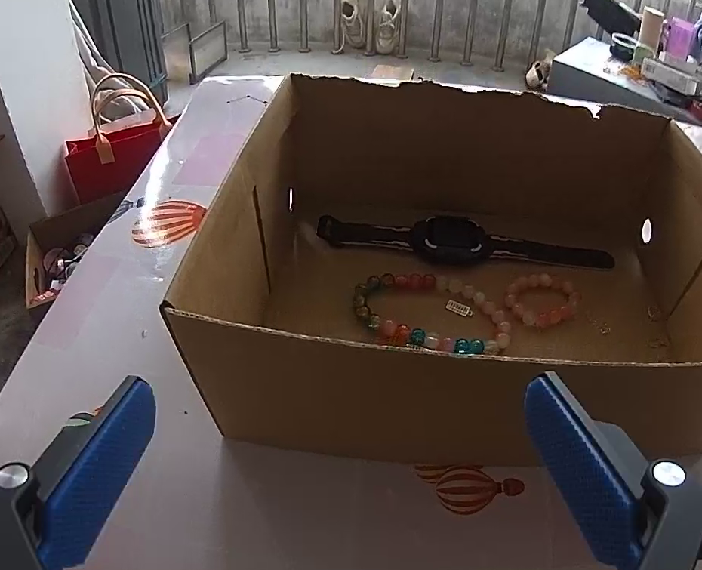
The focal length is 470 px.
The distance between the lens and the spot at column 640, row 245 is 33.1 cm.
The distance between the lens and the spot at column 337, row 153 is 33.6 cm.
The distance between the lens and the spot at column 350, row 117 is 31.6 cm.
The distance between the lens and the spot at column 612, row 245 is 34.1 cm.
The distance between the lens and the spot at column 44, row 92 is 80.0 cm.
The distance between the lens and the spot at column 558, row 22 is 161.4 cm.
